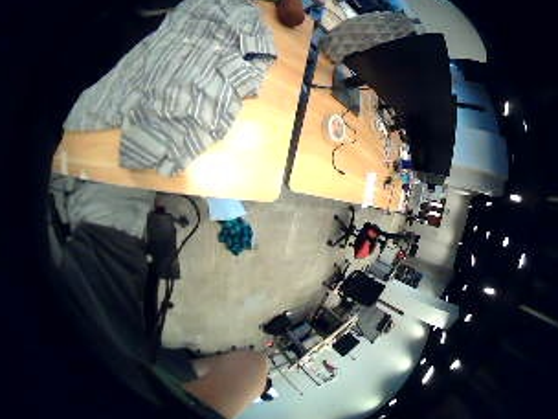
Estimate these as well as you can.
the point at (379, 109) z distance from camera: 686 mm.
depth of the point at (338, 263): 2503 mm.
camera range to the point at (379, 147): 764 mm.
